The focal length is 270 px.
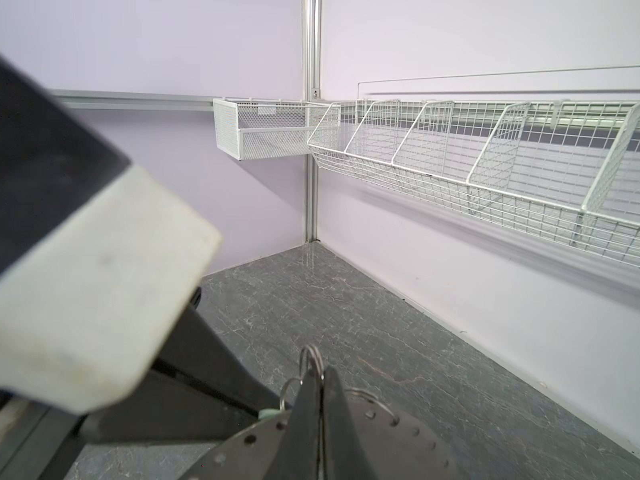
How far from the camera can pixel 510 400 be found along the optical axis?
1.368 ft

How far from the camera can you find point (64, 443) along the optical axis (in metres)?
0.067

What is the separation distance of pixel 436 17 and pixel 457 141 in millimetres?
199

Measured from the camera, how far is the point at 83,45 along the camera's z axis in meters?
0.475

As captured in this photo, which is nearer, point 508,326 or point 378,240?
point 508,326

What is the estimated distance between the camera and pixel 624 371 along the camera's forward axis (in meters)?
0.366

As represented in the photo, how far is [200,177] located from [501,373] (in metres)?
0.730

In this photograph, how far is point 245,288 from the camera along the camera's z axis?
649 mm

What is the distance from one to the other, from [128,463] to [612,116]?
69.5 centimetres

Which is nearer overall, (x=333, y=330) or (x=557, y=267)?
(x=557, y=267)

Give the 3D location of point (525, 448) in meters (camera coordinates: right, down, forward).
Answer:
(0.269, 0.255, 0.361)

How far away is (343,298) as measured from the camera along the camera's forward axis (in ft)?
2.049

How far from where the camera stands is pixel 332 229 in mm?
821

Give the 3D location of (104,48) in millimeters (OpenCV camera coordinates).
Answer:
(-404, -335, 492)

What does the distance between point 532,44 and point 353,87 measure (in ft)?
1.158

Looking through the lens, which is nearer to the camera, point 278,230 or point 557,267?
point 557,267

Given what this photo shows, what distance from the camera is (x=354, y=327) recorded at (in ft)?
1.784
